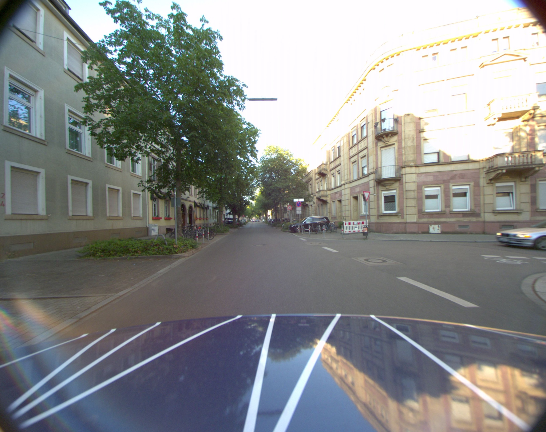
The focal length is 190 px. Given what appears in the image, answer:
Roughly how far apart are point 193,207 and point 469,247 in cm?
3064

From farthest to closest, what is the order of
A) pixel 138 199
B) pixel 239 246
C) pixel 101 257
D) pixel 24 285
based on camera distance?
1. pixel 138 199
2. pixel 239 246
3. pixel 101 257
4. pixel 24 285

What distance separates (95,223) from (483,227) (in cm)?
2518

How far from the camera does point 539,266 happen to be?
6122mm

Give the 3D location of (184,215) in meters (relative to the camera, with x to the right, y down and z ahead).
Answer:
(-12.51, -0.43, 26.75)

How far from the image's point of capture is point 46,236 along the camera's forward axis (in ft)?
29.0

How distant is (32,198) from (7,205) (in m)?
1.11

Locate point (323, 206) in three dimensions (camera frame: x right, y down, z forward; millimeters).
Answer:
(7281, -1728, 28197)

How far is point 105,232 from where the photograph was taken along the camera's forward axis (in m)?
12.2

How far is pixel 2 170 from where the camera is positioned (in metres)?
7.35

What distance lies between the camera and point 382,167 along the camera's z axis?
1555cm

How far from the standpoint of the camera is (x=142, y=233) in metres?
16.3

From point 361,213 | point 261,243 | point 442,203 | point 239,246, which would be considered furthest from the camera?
point 361,213

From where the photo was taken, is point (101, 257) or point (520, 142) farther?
point (520, 142)

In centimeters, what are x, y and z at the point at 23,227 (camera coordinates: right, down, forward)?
(-1044, 38, 798)

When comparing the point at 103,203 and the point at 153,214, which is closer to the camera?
the point at 103,203

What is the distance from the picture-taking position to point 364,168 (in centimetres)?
1820

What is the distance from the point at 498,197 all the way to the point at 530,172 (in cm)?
303

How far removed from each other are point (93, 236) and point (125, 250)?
515cm

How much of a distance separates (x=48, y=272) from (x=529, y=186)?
25.1m

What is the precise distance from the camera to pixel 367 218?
17.4 metres

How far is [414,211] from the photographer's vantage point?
46.8ft

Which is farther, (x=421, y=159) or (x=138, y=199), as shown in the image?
(x=138, y=199)
